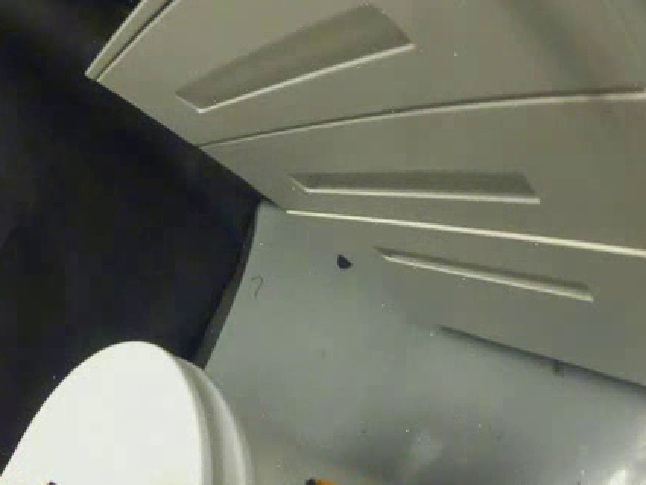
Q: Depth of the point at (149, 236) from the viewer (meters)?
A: 1.095 meters
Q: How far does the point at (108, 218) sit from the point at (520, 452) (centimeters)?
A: 94.2 centimeters
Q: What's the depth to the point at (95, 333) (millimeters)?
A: 972 millimeters
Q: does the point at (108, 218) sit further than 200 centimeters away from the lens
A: no
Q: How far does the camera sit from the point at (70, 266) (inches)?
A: 37.3 inches
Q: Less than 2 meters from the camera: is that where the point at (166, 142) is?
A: yes
